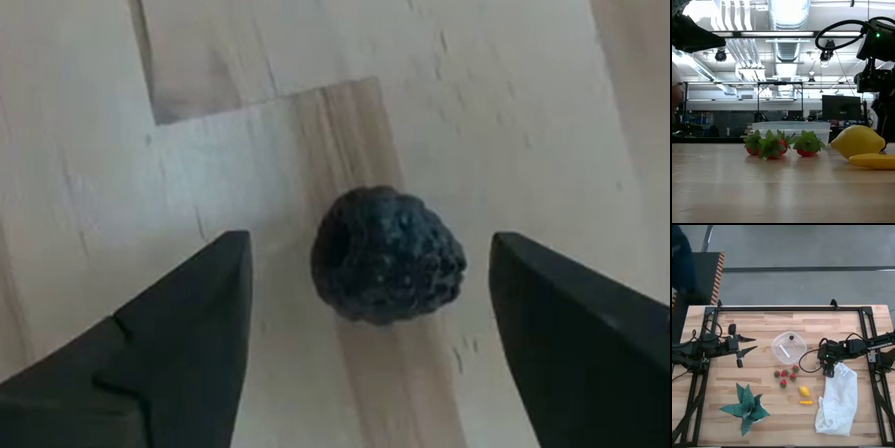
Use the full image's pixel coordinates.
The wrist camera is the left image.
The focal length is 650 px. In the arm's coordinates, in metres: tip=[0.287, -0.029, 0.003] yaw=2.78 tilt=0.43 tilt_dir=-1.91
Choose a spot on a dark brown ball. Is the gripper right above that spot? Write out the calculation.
Dark brown ball: pixel (386, 255)
Spot straight below the gripper: (390, 260)
Error right in the picture: about -0.001 m
Error up in the picture: about 0.001 m
Picture right, in the arm's axes = (cos(yaw), sin(yaw)) = (cos(2.78), sin(2.78)) = (-0.935, 0.354)
Picture up, in the arm's axes = (-sin(yaw), cos(yaw)) = (-0.354, -0.935)
Move = error right * picture right + error up * picture up = -0.001 * (-0.935, 0.354) + 0.001 * (-0.354, -0.935) = (0.001, -0.001) m
Target = tip + move = (0.287, -0.029) + (0.001, -0.001) = (0.288, -0.030) m
Distance to move = sqrt(0.001^2 + (-0.001)^2) = 0.001 m
Lined up (within 0.02 m)? 0.001 < 0.02, so yes
